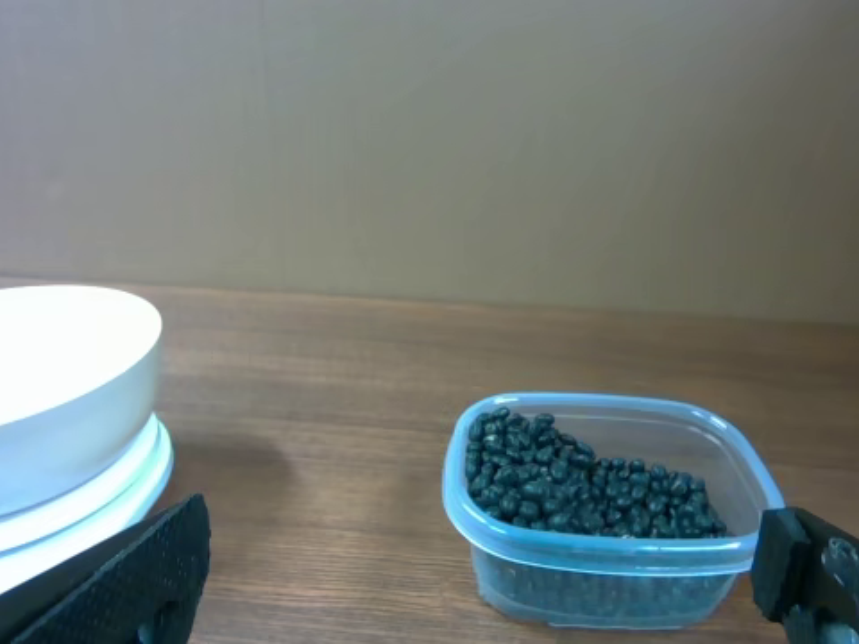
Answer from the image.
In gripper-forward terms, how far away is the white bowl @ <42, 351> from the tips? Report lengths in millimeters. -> 253 mm.
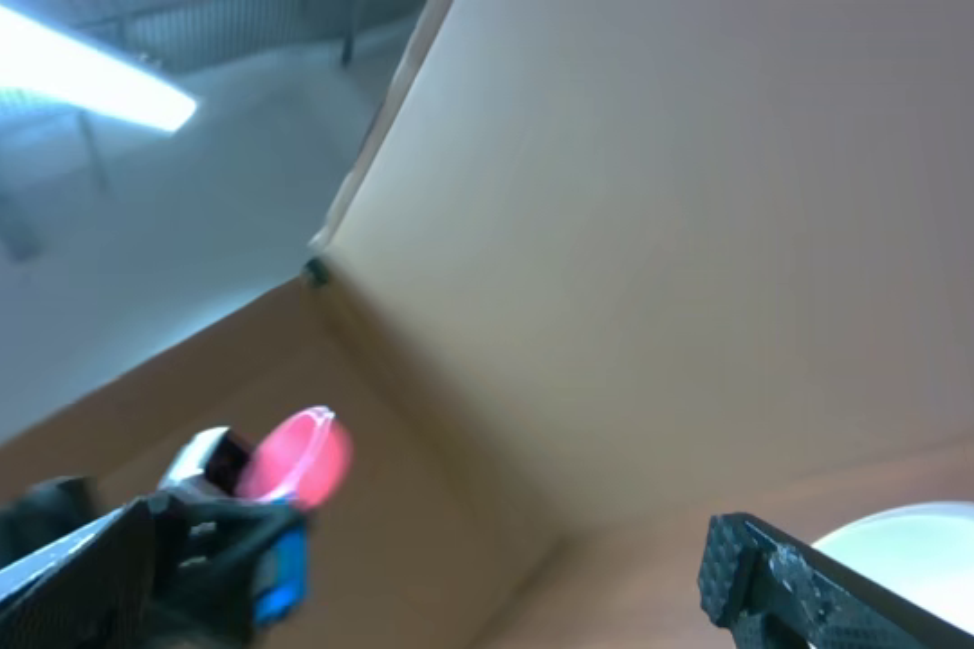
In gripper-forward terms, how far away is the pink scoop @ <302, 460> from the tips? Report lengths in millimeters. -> 229 mm.
